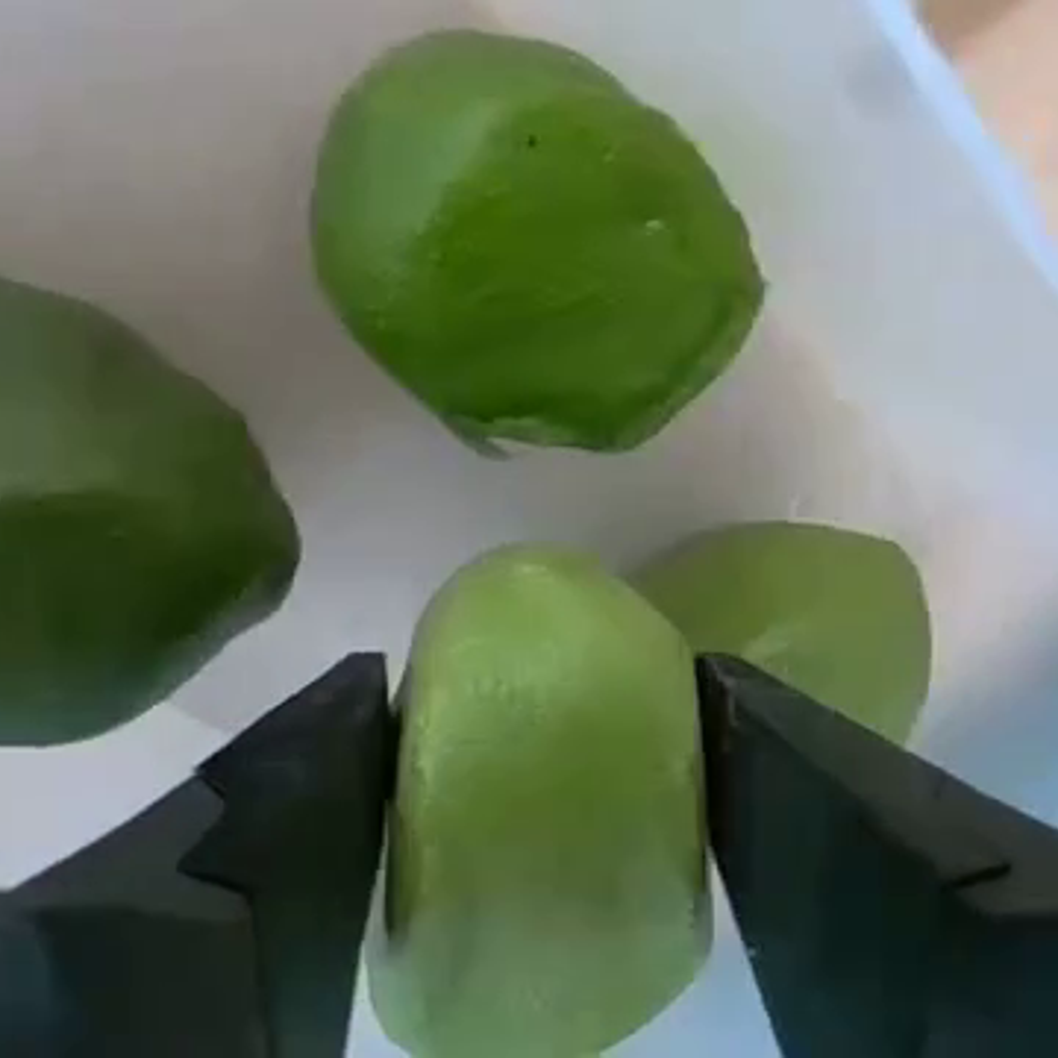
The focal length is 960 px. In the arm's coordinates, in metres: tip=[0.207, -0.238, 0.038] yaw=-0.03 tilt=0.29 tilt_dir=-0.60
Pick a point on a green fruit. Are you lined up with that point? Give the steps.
Green fruit: at (545, 794)
Where the gripper would land: (552, 703)
Error right in the picture ≈ -0.008 m
Error up in the picture ≈ 0.008 m (measured in the arm's xy plane; from this camera angle, the point appears below the landing spot)
Picture right, in the arm's axes = (cos(yaw), sin(yaw)) = (cos(-0.03), sin(-0.03)) = (1.000, -0.030)
Picture up, in the arm's axes = (-sin(yaw), cos(yaw)) = (0.030, 1.000)
Move = error right × picture right + error up × picture up = -0.008 × (1.000, -0.030) + 0.008 × (0.030, 1.000) = (-0.008, 0.008) m
Goal = tip + move = (0.207, -0.238) + (-0.008, 0.008) = (0.199, -0.230) m
Length of the move = √((-0.008)² + 0.008²) = 0.011 m
Lined up (within 0.02 m)? 0.011 < 0.02, so yes
